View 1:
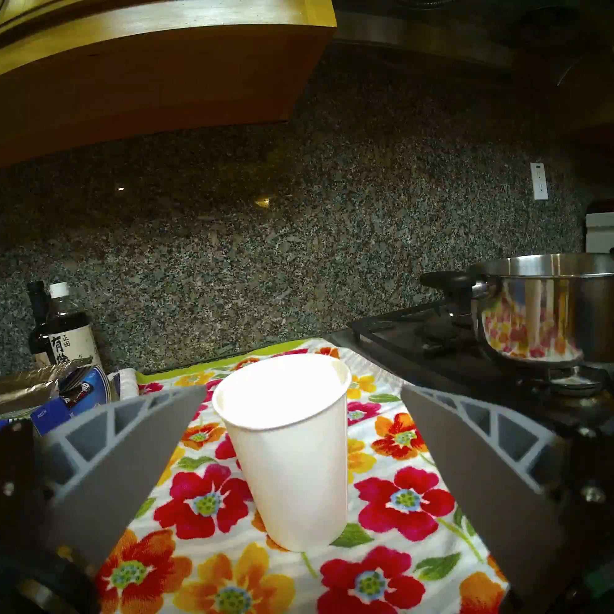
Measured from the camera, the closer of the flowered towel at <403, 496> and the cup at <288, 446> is the cup.
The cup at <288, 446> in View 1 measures 0.065 metres across.
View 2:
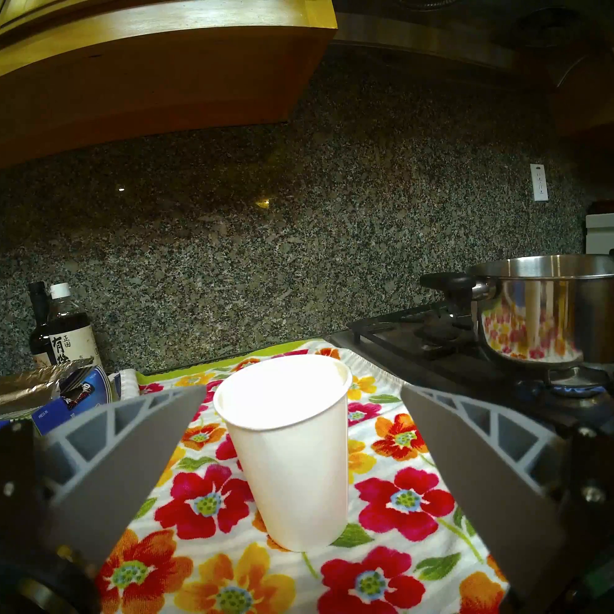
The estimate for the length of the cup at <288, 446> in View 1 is 0.124 metres.
